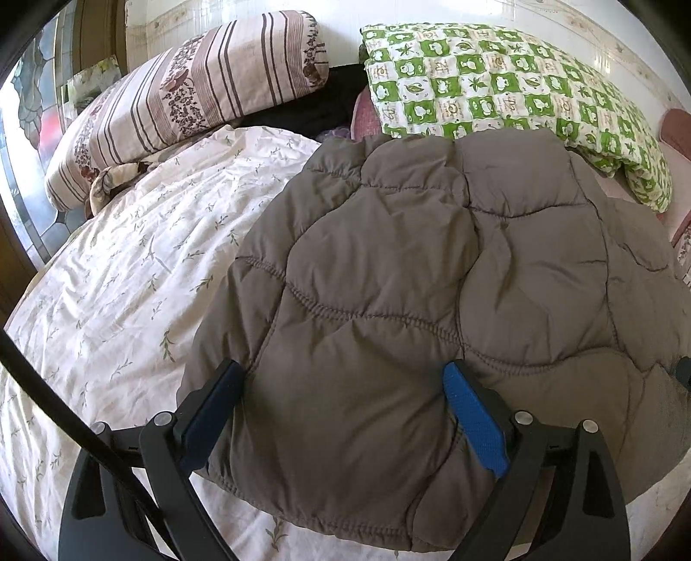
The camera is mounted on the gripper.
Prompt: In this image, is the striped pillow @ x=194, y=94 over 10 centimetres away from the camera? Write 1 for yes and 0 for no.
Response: 1

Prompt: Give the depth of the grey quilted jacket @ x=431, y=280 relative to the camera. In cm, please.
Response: 12 centimetres

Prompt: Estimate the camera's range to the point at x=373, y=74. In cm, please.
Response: 31 centimetres

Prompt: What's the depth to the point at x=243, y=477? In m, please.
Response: 0.09 metres

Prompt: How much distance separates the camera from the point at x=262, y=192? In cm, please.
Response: 34 centimetres

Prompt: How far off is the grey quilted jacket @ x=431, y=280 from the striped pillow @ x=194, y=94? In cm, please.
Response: 50 centimetres

